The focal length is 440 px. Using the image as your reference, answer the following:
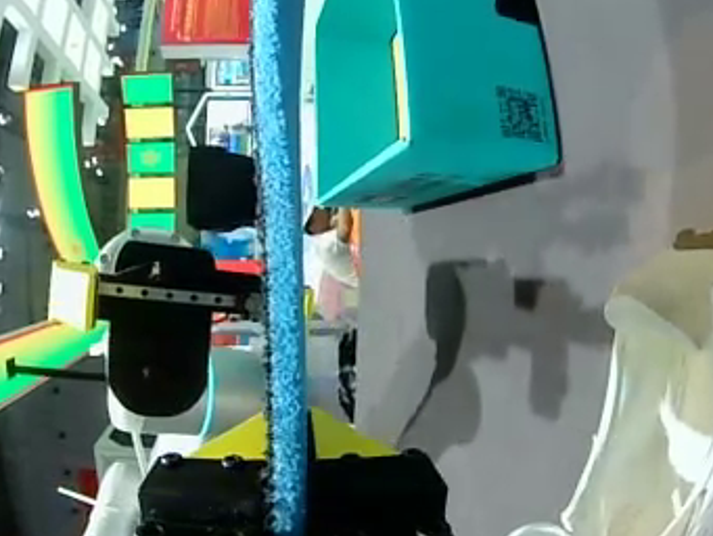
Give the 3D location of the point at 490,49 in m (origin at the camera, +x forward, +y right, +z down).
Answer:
(0.314, 0.113, -0.171)

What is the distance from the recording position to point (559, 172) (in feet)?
1.109

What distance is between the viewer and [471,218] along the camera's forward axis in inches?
19.23

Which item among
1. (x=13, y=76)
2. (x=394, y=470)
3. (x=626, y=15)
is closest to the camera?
(x=394, y=470)

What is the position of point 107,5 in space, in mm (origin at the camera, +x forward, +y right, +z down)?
(6526, -4662, -5165)

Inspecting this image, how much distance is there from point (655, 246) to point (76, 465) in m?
8.850

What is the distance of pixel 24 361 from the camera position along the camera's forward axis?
5789 millimetres

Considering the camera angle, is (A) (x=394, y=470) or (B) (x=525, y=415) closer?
(A) (x=394, y=470)

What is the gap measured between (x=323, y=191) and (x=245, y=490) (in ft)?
1.892

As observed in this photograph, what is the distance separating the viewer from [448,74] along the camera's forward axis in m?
0.302

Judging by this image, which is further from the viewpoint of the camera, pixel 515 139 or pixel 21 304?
pixel 21 304

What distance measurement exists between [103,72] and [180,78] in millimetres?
1614

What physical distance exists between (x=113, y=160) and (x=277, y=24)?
8816mm

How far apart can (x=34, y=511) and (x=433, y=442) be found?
29.065ft

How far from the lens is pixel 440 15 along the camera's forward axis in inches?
11.87

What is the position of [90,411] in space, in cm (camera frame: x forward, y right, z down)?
(668.6, -470.0, 267.8)

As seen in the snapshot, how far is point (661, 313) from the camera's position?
0.132 m

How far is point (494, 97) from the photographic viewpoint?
0.314 meters

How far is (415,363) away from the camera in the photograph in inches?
25.35

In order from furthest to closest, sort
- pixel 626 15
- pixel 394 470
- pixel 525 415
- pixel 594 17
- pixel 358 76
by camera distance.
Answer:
pixel 358 76
pixel 525 415
pixel 594 17
pixel 626 15
pixel 394 470

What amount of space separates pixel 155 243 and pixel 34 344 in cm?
793.6

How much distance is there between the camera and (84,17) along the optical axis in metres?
6.264

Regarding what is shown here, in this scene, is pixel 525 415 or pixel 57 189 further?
pixel 57 189
